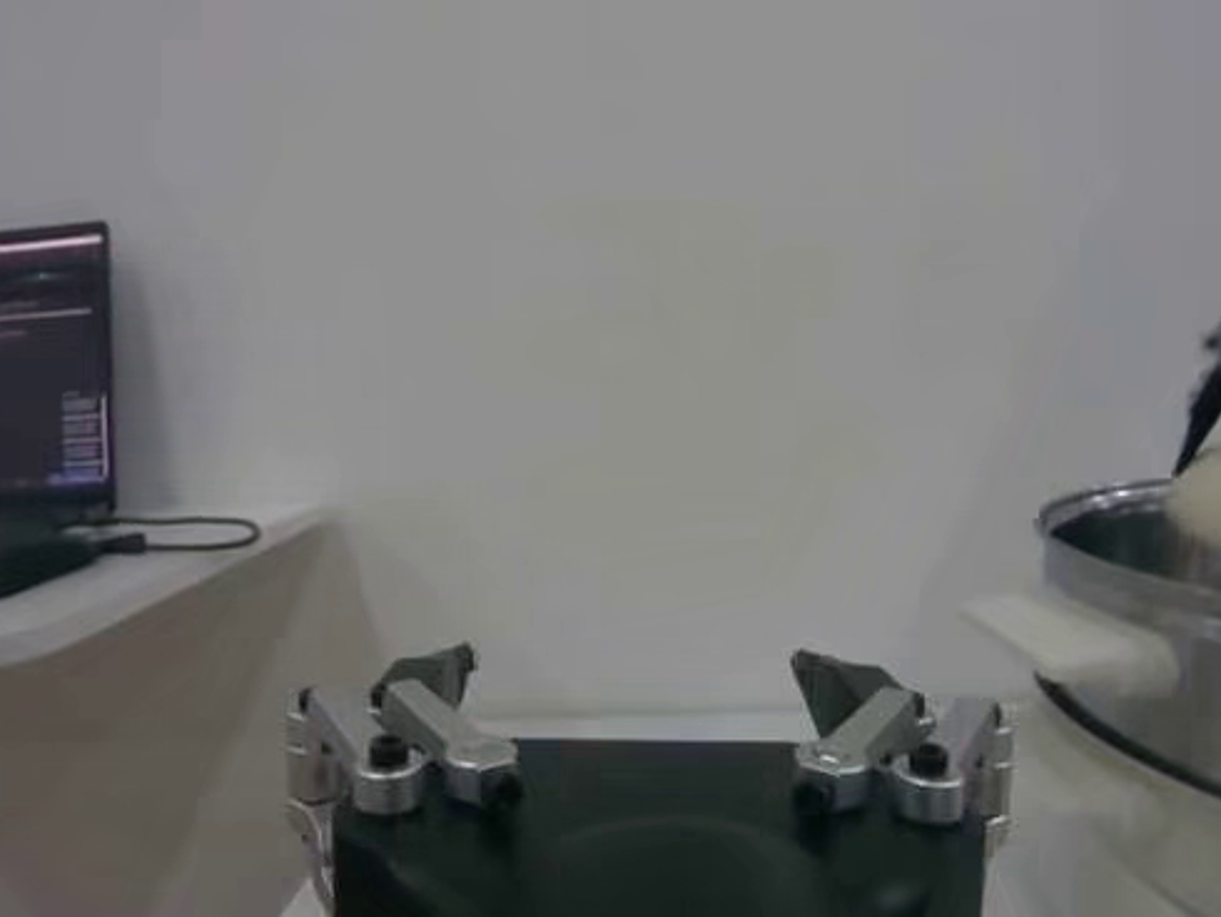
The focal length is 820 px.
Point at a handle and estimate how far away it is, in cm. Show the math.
Position in the image: (1075, 641)
Opposite edges: (968, 605), (1175, 684)
Size in pixels = √((1175 - 968)² + (684 - 605)²) = 222 px
Real size ≈ 8.6 cm
Distance from the camera = focal length × real size / size in pixels = 820 × 8.6 / 222 = 31.8 cm
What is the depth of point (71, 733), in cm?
77.9
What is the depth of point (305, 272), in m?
0.692
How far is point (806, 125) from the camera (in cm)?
63.5
